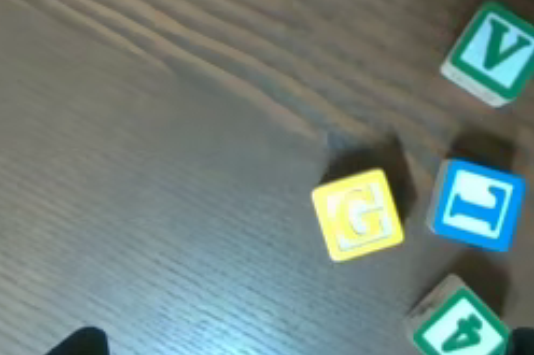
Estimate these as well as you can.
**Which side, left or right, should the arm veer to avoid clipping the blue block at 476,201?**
left

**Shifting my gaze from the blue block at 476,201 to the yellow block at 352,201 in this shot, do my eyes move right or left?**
left

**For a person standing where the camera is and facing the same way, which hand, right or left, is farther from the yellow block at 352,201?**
left

